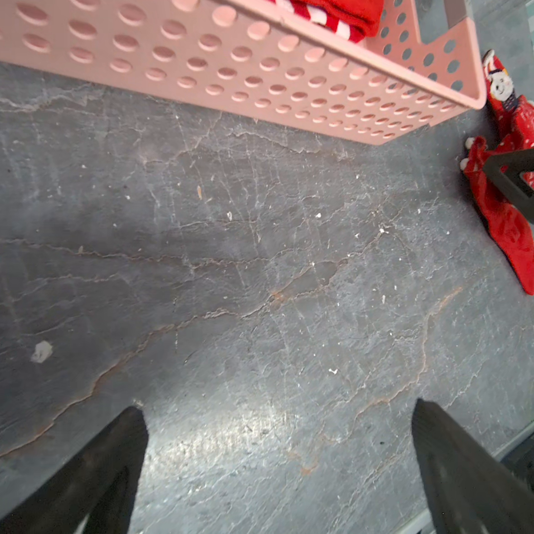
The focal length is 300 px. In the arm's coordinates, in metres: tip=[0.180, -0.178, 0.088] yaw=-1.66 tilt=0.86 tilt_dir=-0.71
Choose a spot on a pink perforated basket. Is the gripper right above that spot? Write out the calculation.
Pink perforated basket: pixel (214, 49)
Where the gripper would land: (193, 383)
Error right in the image ≈ -0.016 m, after correcting for the viewing angle (in raw pixels, the point is right of the landing spot)
Error up in the image ≈ 0.138 m
Image right, in the arm's axes = (cos(yaw), sin(yaw)) = (cos(-1.66), sin(-1.66)) = (-0.089, -0.996)
Image up, in the arm's axes = (-sin(yaw), cos(yaw)) = (0.996, -0.089)
Move = error right × image right + error up × image up = -0.016 × (-0.089, -0.996) + 0.138 × (0.996, -0.089) = (0.139, 0.004) m
Target = tip + move = (0.180, -0.178) + (0.139, 0.004) = (0.319, -0.174) m
Distance to move = √(0.139² + 0.004²) = 0.139 m
Lined up (within 0.02 m)? 0.139 ≥ 0.02, so no
